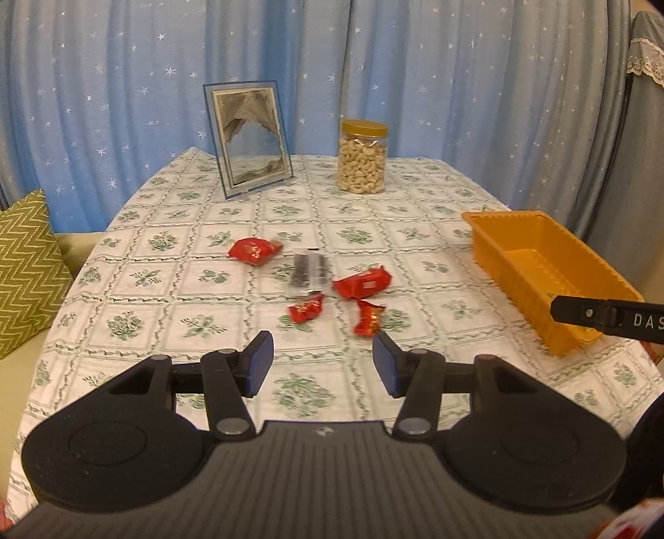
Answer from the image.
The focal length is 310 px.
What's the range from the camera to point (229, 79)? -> I'd estimate 0.706 meters.
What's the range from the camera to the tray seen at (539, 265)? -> I'd estimate 0.433 meters.
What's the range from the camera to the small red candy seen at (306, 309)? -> I'd estimate 0.321 meters.
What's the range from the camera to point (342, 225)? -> I'd estimate 0.492 meters.
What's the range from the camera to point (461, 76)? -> I'd estimate 0.800 meters.
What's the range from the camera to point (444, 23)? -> I'd estimate 0.637 meters.
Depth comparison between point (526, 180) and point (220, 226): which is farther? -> Point (526, 180) is more distant.
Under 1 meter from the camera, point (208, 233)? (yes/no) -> Yes
